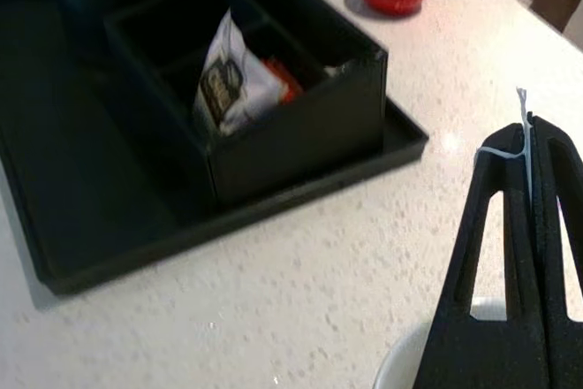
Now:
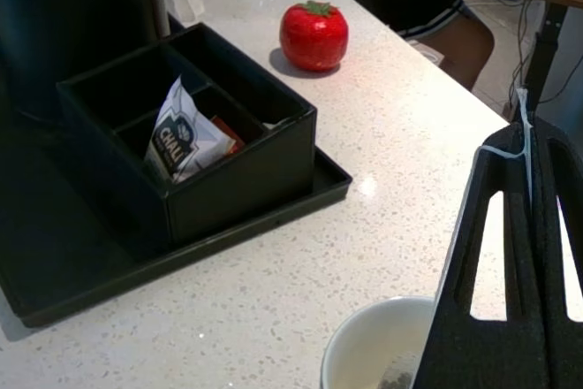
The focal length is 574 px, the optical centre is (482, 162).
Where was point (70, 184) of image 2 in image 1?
[118, 132]
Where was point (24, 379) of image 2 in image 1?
[46, 357]
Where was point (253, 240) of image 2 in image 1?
[312, 204]
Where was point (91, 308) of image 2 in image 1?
[127, 276]
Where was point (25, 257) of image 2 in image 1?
[62, 213]
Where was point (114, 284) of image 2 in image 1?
[151, 250]
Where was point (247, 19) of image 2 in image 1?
out of view
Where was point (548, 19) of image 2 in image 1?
out of view
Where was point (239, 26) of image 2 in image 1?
out of view
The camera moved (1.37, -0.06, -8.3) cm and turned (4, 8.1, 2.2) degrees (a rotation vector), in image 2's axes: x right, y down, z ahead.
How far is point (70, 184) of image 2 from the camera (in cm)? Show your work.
In image 1: (118, 132)
Lens distortion: too large to triangulate
Depth ≈ 42.9 cm
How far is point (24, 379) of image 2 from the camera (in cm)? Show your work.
In image 1: (46, 357)
Lens distortion: too large to triangulate
Depth ≈ 31.8 cm
